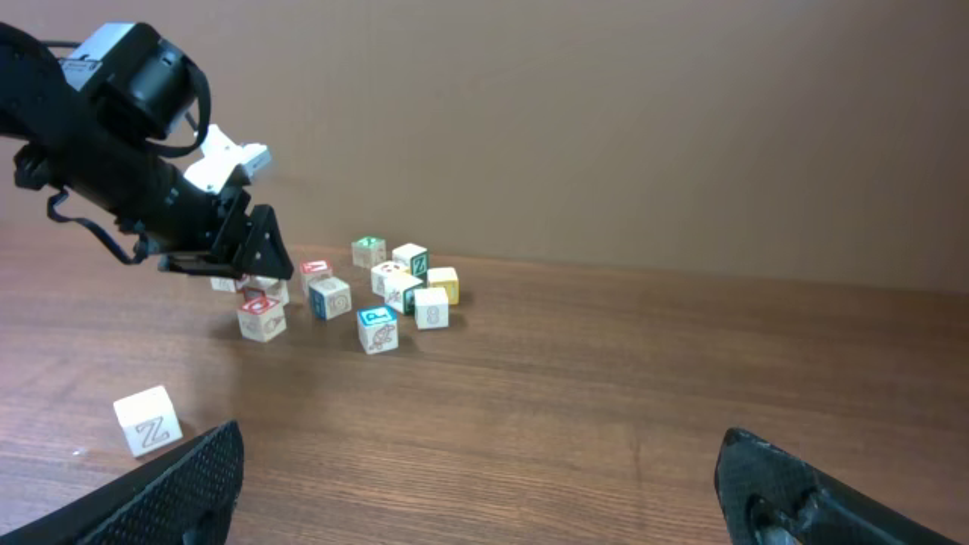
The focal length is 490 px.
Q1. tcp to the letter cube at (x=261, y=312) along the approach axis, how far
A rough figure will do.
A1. 31 cm in the pointing direction.

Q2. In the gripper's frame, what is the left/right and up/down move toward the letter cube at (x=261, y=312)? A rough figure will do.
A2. It's 20 cm left and 15 cm down.

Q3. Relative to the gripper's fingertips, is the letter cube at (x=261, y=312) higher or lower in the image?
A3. The letter cube at (x=261, y=312) is higher in the image.

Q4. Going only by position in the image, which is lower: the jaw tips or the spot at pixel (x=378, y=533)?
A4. The spot at pixel (x=378, y=533) is lower in the image.

